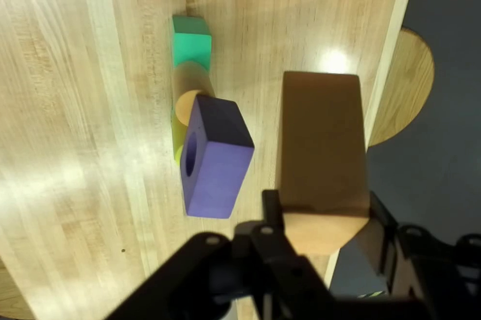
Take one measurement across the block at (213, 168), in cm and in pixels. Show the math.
Physical span ≈ 10.2 cm
Opposite edges: (203, 216), (229, 100)
Span in the image = √((229 - 203)² + (216 - 100)²) = 119 px
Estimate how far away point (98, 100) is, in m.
0.444
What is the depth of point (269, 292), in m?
0.100
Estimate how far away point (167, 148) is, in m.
0.503
